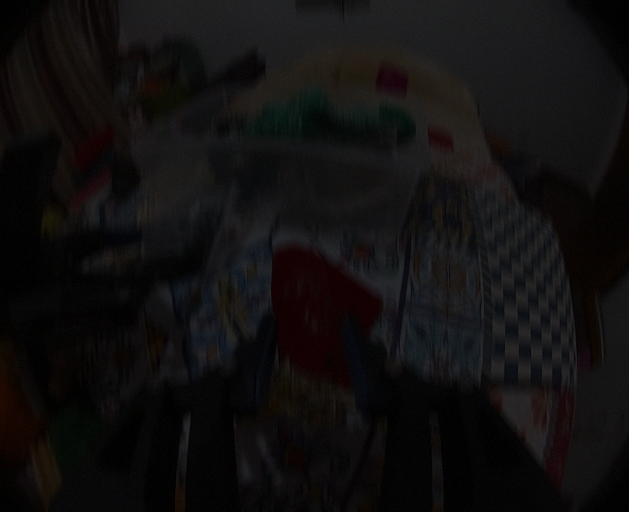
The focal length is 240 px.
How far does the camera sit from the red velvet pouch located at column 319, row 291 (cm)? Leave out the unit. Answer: 11.6
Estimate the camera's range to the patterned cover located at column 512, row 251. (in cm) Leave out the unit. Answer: 16.2
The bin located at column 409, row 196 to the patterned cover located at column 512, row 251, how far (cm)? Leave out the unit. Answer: 13.2
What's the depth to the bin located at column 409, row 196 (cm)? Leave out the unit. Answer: 13.0
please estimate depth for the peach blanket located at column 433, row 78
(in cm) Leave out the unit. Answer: 45.5
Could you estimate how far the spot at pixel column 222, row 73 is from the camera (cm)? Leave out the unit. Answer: 68.7
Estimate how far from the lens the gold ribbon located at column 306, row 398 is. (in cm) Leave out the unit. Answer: 9.5
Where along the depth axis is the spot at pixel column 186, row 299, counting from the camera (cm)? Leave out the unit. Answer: 16.0
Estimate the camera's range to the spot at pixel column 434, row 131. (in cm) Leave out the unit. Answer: 39.8
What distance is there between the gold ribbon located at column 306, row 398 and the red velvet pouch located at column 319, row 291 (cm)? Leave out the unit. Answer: 5.0
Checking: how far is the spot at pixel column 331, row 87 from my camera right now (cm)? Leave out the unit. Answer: 21.7
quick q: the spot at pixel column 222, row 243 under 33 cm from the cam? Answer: yes
